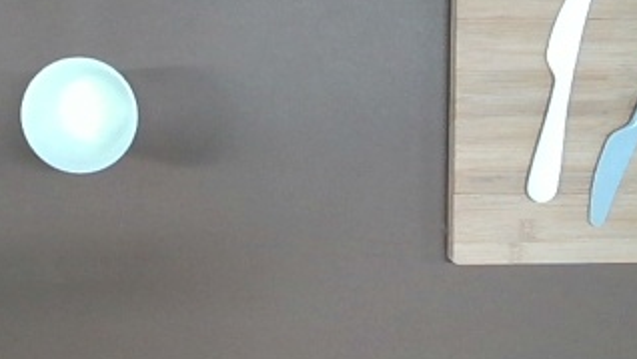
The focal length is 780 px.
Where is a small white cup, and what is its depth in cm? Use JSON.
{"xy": [77, 105], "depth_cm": 50.8}
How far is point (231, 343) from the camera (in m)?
0.605
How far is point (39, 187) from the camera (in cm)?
59.3
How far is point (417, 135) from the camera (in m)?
0.591
